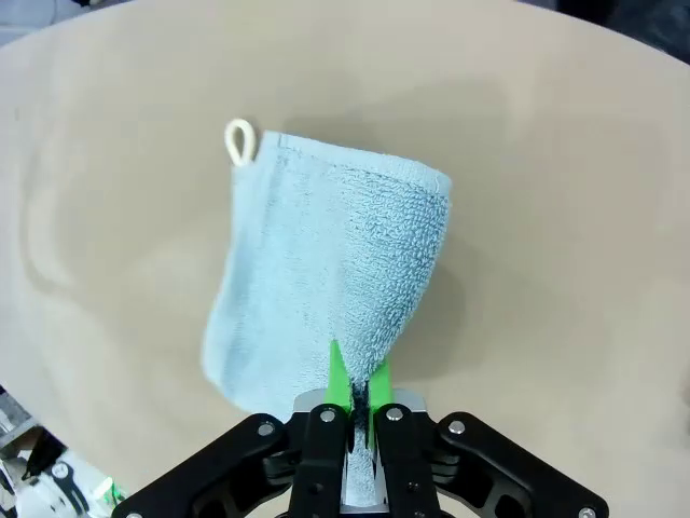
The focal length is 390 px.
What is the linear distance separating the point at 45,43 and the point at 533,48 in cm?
47.5

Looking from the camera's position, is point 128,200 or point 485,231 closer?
point 485,231

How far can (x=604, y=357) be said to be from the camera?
0.21 metres

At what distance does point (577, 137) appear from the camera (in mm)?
188

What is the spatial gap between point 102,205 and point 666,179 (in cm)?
43.4

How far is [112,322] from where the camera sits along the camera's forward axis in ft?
1.10

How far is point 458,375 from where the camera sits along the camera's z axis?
0.807 ft

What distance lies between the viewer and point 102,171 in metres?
0.29

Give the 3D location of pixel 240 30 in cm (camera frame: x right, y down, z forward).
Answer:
(-7.3, -16.3, 22.9)

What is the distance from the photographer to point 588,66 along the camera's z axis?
175 mm

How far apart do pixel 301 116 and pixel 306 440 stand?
0.647 feet

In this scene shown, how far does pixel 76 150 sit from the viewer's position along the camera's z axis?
0.30 metres

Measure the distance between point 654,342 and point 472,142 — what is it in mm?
181

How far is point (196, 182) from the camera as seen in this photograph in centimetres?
26.7

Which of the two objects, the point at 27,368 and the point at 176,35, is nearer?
the point at 176,35

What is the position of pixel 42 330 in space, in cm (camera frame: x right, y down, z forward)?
(-39.7, 8.3, 39.5)

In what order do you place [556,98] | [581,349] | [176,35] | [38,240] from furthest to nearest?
[38,240] > [176,35] > [581,349] > [556,98]
